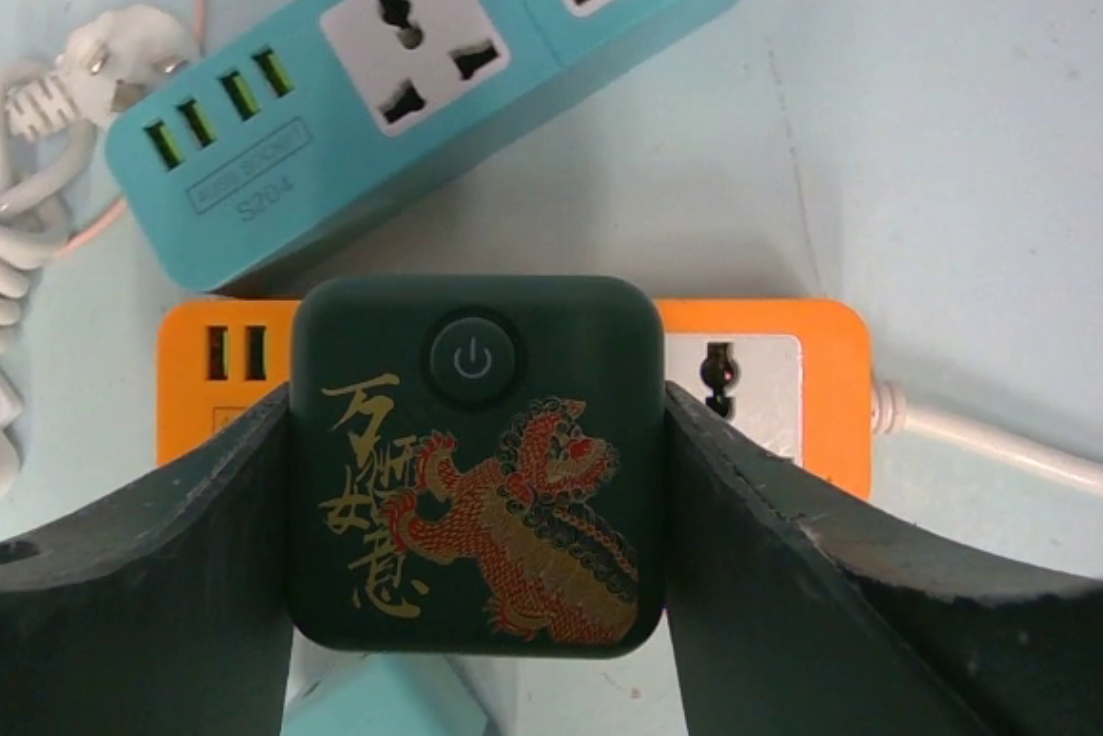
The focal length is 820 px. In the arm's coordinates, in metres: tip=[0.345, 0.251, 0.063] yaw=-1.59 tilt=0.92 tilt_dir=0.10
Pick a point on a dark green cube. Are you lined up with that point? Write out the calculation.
Dark green cube: pixel (474, 476)
Going straight down, the gripper lands at: (481, 403)
Error right in the picture ≈ 0.005 m
Error up in the picture ≈ -0.006 m
Picture right, in the arm's axes = (cos(yaw), sin(yaw)) = (cos(-1.59), sin(-1.59)) = (-0.019, -1.000)
Picture up, in the arm's axes = (-sin(yaw), cos(yaw)) = (1.000, -0.019)
Move = error right × picture right + error up × picture up = 0.005 × (-0.019, -1.000) + (-0.006) × (1.000, -0.019) = (-0.006, -0.005) m
Goal = tip + move = (0.345, 0.251) + (-0.006, -0.005) = (0.339, 0.246) m
Distance to move = √((-0.006)² + (-0.005)²) = 0.008 m
Lined up (within 0.02 m)? 0.008 < 0.02, so yes
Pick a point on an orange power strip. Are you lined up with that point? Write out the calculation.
Orange power strip: pixel (223, 335)
Going straight down, the gripper lands at: (481, 403)
Error right in the picture ≈ -0.061 m
Error up in the picture ≈ 0.013 m
Picture right, in the arm's axes = (cos(yaw), sin(yaw)) = (cos(-1.59), sin(-1.59)) = (-0.019, -1.000)
Picture up, in the arm's axes = (-sin(yaw), cos(yaw)) = (1.000, -0.019)
Move = error right × picture right + error up × picture up = -0.061 × (-0.019, -1.000) + 0.013 × (1.000, -0.019) = (0.014, 0.061) m
Goal = tip + move = (0.345, 0.251) + (0.014, 0.061) = (0.359, 0.312) m
Distance to move = √(0.014² + 0.061²) = 0.063 m
Lined up (within 0.02 m)? 0.063 ≥ 0.02, so no
